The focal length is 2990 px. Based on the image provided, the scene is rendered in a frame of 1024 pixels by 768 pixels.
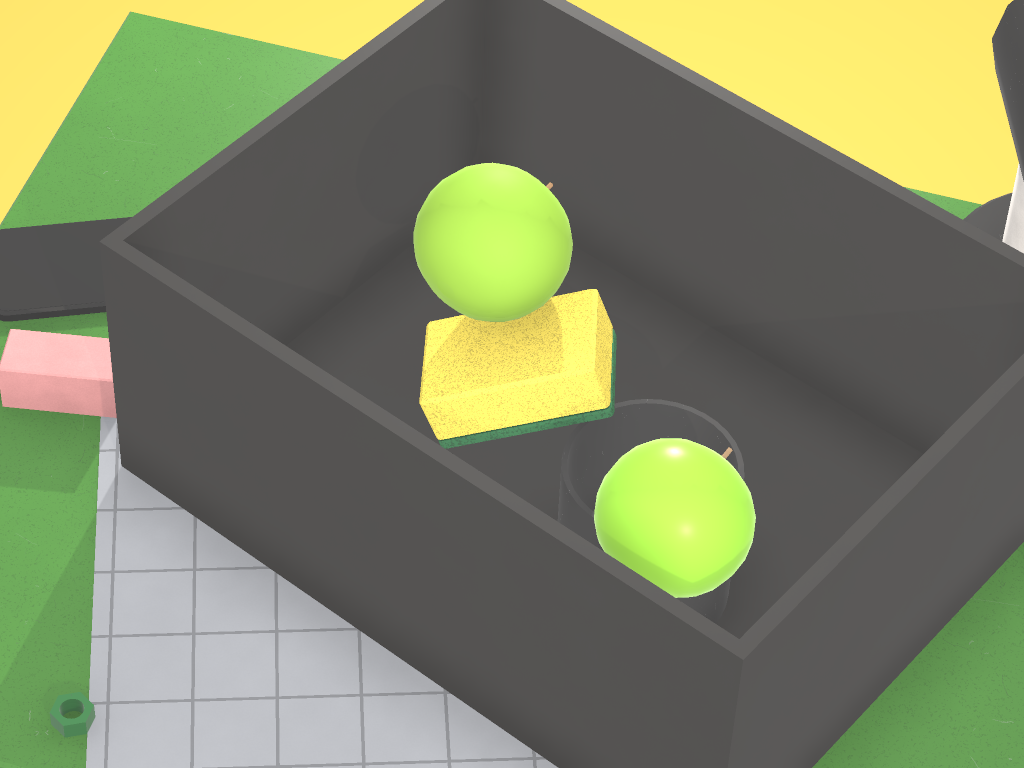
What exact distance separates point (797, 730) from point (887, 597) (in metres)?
0.078

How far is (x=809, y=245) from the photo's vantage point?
5.246 ft

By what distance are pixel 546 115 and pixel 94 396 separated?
0.299 meters

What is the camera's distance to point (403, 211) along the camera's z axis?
5.601ft

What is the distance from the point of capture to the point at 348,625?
154.7 cm

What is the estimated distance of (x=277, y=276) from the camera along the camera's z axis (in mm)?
1631

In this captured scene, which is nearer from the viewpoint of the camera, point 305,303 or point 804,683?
point 804,683

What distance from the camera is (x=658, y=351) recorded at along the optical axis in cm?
168.3

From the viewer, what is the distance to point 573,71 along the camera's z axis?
164.7cm

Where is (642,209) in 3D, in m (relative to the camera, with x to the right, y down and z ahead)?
(0.073, -0.098, 1.676)

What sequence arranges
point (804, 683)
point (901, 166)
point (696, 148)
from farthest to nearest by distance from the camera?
point (901, 166), point (696, 148), point (804, 683)

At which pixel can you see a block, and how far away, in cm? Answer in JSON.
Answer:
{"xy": [57, 373], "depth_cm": 161.9}

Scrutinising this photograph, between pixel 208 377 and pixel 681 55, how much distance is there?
1411 millimetres

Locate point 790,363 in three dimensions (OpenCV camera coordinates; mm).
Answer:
(155, -11, 1668)

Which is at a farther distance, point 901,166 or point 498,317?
point 901,166

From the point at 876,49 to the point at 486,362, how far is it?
4.646 ft

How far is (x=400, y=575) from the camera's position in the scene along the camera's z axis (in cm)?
148.4

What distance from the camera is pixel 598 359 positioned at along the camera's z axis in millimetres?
1504
